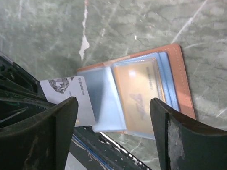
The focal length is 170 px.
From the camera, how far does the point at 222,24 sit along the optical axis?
0.417ft

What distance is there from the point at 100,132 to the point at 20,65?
29.1cm

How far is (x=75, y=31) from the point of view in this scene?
0.798 feet

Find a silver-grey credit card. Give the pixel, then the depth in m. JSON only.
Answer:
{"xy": [65, 93], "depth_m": 0.210}

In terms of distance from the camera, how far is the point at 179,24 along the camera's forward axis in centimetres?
14.8

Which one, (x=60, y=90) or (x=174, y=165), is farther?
(x=60, y=90)

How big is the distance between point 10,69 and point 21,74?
45 millimetres

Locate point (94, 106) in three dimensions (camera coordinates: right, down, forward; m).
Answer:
(-0.027, 0.030, 0.241)

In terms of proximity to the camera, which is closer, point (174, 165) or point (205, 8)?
point (174, 165)

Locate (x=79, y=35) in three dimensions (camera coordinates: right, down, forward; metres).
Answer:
(-0.049, -0.072, 0.240)

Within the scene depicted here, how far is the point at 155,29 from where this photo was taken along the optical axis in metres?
0.164

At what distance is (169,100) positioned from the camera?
0.167 m

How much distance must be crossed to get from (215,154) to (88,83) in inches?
7.87

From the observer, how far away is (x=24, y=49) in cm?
37.2

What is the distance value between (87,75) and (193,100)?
0.143 metres

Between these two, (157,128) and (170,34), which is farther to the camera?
(170,34)

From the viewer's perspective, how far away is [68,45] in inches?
10.41

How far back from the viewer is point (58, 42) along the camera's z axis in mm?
278

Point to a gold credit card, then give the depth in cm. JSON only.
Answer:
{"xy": [138, 91], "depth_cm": 18.7}
